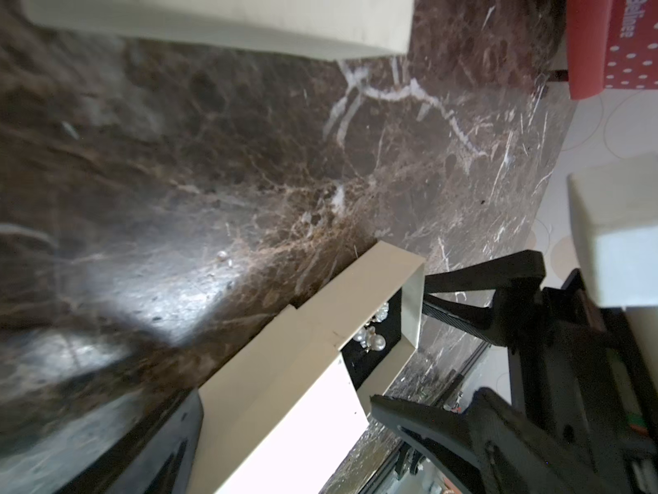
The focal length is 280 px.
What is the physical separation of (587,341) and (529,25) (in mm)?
232

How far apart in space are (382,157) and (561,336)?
113 mm

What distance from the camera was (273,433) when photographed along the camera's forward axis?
96mm

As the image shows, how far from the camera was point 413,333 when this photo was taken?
0.626 ft

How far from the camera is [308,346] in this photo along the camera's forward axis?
0.12 m

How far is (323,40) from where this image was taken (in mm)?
63

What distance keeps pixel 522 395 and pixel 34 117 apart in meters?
0.21

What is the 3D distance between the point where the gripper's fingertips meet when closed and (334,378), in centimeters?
1.7

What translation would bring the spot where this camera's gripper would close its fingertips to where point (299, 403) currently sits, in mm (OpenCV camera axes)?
(-12, 3, 5)

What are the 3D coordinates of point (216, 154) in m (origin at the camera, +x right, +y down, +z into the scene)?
(-0.036, -0.028, 0.089)

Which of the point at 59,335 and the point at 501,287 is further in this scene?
the point at 501,287

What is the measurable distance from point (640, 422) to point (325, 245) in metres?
0.13

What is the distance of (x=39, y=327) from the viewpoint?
0.07 metres

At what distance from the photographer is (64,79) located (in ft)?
0.20

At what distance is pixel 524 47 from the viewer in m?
0.22

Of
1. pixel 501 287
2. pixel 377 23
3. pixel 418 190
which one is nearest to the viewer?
pixel 377 23

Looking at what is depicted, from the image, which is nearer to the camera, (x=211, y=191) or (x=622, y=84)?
(x=211, y=191)

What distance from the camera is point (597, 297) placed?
10.0 cm

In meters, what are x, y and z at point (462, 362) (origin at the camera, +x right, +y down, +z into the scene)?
(0.237, 0.192, 0.489)

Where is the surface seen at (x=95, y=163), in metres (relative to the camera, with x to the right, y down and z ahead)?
(-0.059, -0.020, 0.070)

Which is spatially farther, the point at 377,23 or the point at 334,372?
the point at 334,372

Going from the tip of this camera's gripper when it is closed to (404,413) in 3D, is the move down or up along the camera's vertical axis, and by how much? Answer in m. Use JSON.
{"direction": "down", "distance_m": 0.021}

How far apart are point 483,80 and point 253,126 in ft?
0.61

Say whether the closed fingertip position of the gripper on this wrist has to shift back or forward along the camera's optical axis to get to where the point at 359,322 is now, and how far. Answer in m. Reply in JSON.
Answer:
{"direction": "forward", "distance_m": 0.027}

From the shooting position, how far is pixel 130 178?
0.08m

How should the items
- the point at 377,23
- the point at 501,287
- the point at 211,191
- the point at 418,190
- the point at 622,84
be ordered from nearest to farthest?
1. the point at 377,23
2. the point at 211,191
3. the point at 501,287
4. the point at 418,190
5. the point at 622,84

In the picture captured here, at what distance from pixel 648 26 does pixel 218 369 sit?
379 millimetres
